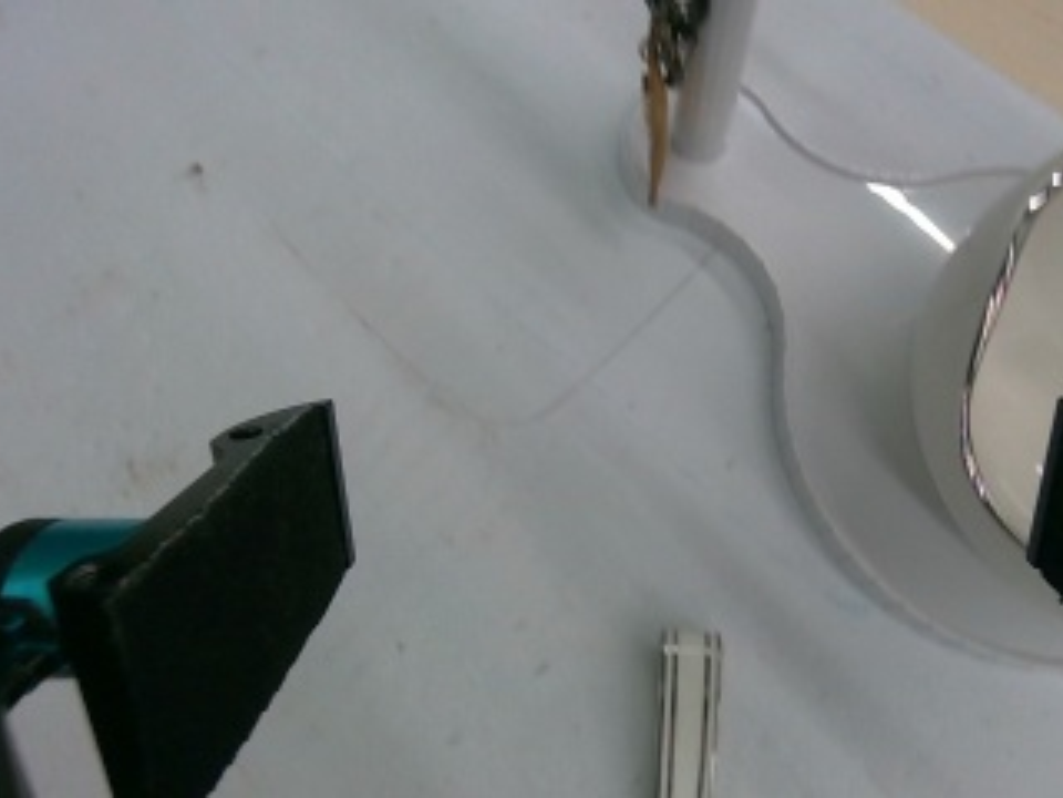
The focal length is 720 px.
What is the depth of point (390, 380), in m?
0.25
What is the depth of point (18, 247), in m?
0.26
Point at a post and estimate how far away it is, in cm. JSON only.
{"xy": [712, 64], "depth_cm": 21.7}
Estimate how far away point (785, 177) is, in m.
0.25
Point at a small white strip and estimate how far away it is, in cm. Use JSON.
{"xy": [689, 699], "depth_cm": 21.7}
